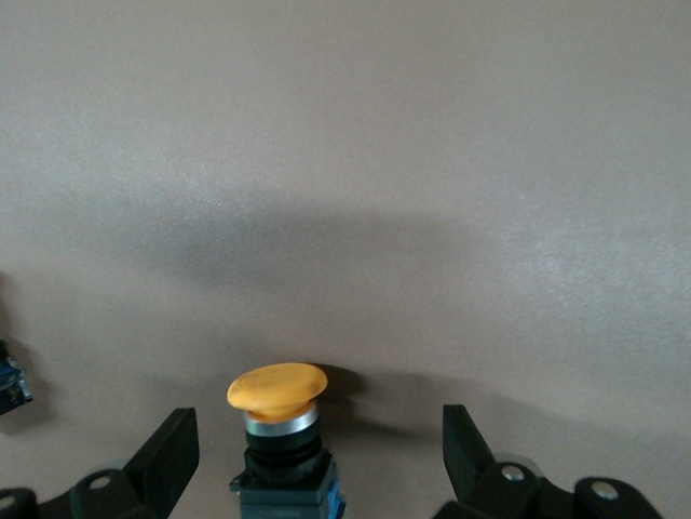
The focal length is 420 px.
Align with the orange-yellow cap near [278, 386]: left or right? left
